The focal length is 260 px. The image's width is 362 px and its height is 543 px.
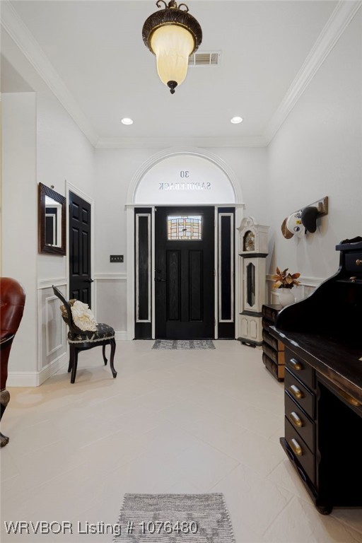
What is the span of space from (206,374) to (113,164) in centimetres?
367

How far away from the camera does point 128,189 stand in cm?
448

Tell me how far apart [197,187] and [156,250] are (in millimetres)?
1343

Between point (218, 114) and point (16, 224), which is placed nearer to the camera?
point (16, 224)

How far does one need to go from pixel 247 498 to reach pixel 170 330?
320cm

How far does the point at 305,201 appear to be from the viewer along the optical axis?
301 cm

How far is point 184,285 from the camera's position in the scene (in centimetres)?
449

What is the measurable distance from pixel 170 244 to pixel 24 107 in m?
2.60

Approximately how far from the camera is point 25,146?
8.91 ft

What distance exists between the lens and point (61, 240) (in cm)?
326

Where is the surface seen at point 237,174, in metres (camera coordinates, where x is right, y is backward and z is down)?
(0.97, -4.46, -1.66)

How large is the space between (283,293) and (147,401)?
1809 mm

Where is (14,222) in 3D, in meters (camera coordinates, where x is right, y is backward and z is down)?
(-1.75, -2.75, -0.52)

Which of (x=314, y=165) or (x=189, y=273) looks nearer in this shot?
(x=314, y=165)

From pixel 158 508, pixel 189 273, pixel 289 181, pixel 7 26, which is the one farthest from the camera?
pixel 189 273

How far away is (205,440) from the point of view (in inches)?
73.4

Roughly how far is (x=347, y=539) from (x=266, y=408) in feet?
3.59

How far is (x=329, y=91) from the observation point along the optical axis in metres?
2.46

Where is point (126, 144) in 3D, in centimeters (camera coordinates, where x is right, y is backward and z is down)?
(-93, -444, -216)

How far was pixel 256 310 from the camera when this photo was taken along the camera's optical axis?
3982 mm

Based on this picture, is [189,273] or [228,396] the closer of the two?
[228,396]

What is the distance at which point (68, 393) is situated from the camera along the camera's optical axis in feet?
8.47

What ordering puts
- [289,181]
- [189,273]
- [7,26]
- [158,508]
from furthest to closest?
[189,273]
[289,181]
[7,26]
[158,508]
